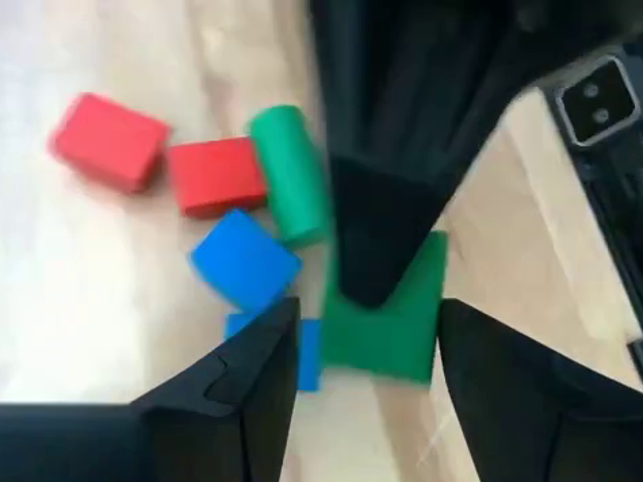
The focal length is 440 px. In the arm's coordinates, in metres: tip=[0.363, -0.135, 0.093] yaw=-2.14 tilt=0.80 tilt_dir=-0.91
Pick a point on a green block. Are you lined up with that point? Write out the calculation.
Green block: pixel (378, 340)
Where the gripper would land if it went straight down: (366, 325)
Error right in the picture ≈ 0.004 m
Error up in the picture ≈ -0.004 m
Picture right, in the arm's axes = (cos(yaw), sin(yaw)) = (cos(-2.14), sin(-2.14)) = (-0.539, -0.842)
Picture up, in the arm's axes = (-sin(yaw), cos(yaw)) = (0.842, -0.539)
Move = error right × picture right + error up × picture up = 0.004 × (-0.539, -0.842) + (-0.004) × (0.842, -0.539) = (-0.006, -0.001) m
Goal = tip + move = (0.363, -0.135) + (-0.006, -0.001) = (0.357, -0.136) m
Distance to move = √((-0.006)² + (-0.001)²) = 0.006 m
Lined up (within 0.02 m)? 0.006 < 0.02, so yes
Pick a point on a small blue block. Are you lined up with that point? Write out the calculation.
Small blue block: pixel (247, 264)
Where the gripper would land if it went straight down: (366, 325)
Error right in the picture ≈ -0.022 m
Error up in the picture ≈ 0.038 m
Picture right, in the arm's axes = (cos(yaw), sin(yaw)) = (cos(-2.14), sin(-2.14)) = (-0.539, -0.842)
Picture up, in the arm's axes = (-sin(yaw), cos(yaw)) = (0.842, -0.539)
Move = error right × picture right + error up × picture up = -0.022 × (-0.539, -0.842) + 0.038 × (0.842, -0.539) = (0.044, -0.002) m
Goal = tip + move = (0.363, -0.135) + (0.044, -0.002) = (0.407, -0.137) m
Distance to move = √(0.044² + (-0.002)²) = 0.044 m
Lined up (within 0.02 m)? 0.044 ≥ 0.02, so no
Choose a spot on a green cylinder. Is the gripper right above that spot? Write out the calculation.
Green cylinder: pixel (289, 157)
Where the gripper would land if it went straight down: (366, 325)
Error right in the picture ≈ -0.008 m
Error up in the picture ≈ 0.087 m
Picture right, in the arm's axes = (cos(yaw), sin(yaw)) = (cos(-2.14), sin(-2.14)) = (-0.539, -0.842)
Picture up, in the arm's axes = (-sin(yaw), cos(yaw)) = (0.842, -0.539)
Move = error right × picture right + error up × picture up = -0.008 × (-0.539, -0.842) + 0.087 × (0.842, -0.539) = (0.078, -0.040) m
Goal = tip + move = (0.363, -0.135) + (0.078, -0.040) = (0.441, -0.175) m
Distance to move = √(0.078² + (-0.040)²) = 0.088 m
Lined up (within 0.02 m)? 0.088 ≥ 0.02, so no
